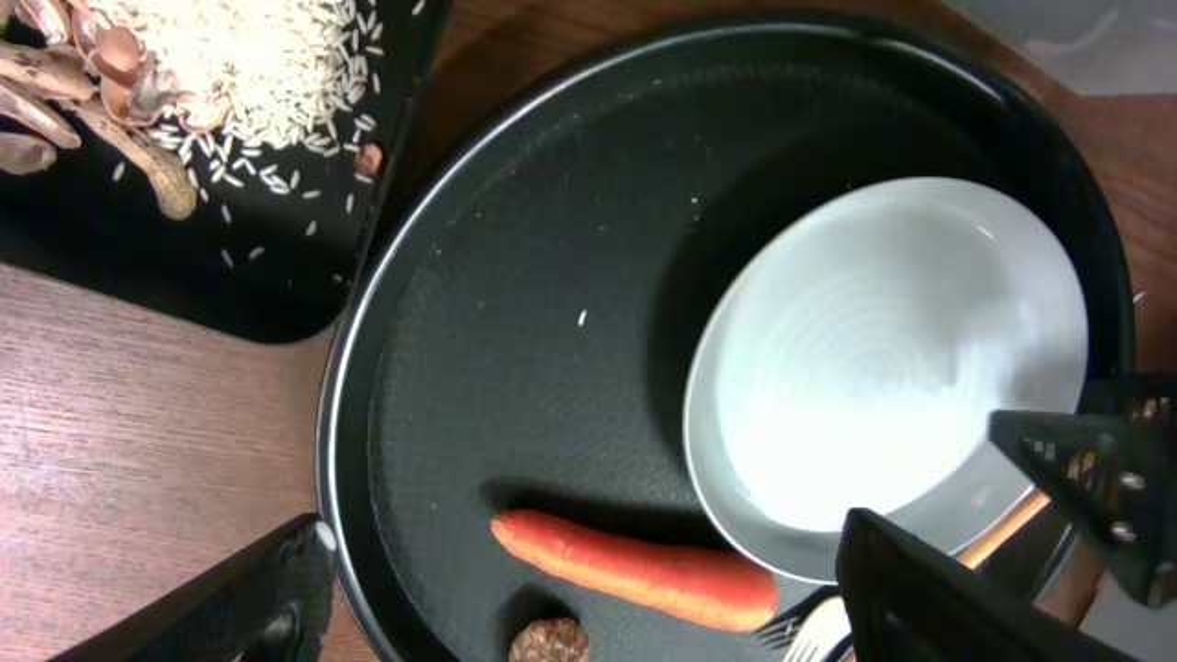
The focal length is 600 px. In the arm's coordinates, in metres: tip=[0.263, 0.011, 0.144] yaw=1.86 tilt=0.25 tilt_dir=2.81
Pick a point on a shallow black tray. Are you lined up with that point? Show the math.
Shallow black tray: at (87, 232)
Spot straight below the gripper: (531, 321)
Offset right in the image ≈ -0.155 m
Offset up in the image ≈ 0.037 m
Image right, in the arm's axes = (cos(yaw), sin(yaw)) = (cos(1.86), sin(1.86)) = (-0.285, 0.958)
Image up, in the arm's axes = (-sin(yaw), cos(yaw)) = (-0.958, -0.285)
Move = offset right × image right + offset up × image up = -0.155 × (-0.285, 0.958) + 0.037 × (-0.958, -0.285) = (0.009, -0.159) m
Goal = tip + move = (0.263, 0.011) + (0.009, -0.159) = (0.272, -0.148) m
Distance to move = √(0.009² + (-0.159)²) = 0.159 m
Lined up (within 0.02 m)? 0.159 ≥ 0.02, so no
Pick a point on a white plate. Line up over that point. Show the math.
White plate: at (896, 324)
Spot straight below the gripper: (531, 321)
Offset right in the image ≈ 0.162 m
Offset up in the image ≈ -0.005 m
Image right, in the arm's axes = (cos(yaw), sin(yaw)) = (cos(1.86), sin(1.86)) = (-0.285, 0.958)
Image up, in the arm's axes = (-sin(yaw), cos(yaw)) = (-0.958, -0.285)
Move = offset right × image right + offset up × image up = 0.162 × (-0.285, 0.958) + (-0.005) × (-0.958, -0.285) = (-0.041, 0.157) m
Goal = tip + move = (0.263, 0.011) + (-0.041, 0.157) = (0.222, 0.168) m
Distance to move = √((-0.041)² + 0.157²) = 0.162 m
Lined up already (within 0.02 m)? 0.162 ≥ 0.02, so no
